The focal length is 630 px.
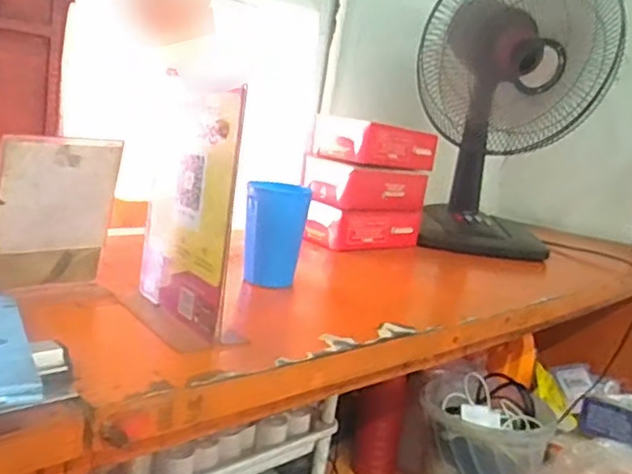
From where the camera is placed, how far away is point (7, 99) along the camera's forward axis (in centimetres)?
225.8

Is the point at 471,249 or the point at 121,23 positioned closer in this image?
the point at 471,249

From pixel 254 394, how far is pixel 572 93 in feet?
2.674

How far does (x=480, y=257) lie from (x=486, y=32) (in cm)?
38.9

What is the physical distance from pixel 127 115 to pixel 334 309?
191.2 cm

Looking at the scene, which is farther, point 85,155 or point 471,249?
point 471,249

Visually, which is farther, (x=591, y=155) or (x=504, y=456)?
(x=591, y=155)

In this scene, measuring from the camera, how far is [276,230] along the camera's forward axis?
0.693 m

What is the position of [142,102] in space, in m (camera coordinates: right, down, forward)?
(-0.701, -0.543, 2.533)

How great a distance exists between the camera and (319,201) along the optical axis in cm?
93.3

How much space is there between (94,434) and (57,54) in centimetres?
228.9

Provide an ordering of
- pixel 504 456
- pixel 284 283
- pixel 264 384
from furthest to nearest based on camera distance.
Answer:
pixel 504 456
pixel 284 283
pixel 264 384

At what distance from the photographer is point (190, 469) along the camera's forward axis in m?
0.726

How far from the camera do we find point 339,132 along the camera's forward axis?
919 mm

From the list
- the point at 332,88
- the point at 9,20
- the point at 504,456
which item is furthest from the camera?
the point at 9,20

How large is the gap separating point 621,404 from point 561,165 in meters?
0.531

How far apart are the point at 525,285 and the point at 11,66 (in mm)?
1971

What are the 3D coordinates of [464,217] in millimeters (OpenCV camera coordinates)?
(266, -35, 1123)

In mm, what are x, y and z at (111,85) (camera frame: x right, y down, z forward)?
(-815, -605, 2501)

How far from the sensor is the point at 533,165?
1.383m

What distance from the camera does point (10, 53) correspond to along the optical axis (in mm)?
2215

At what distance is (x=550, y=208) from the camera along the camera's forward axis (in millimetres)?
1404

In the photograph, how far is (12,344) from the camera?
381 millimetres
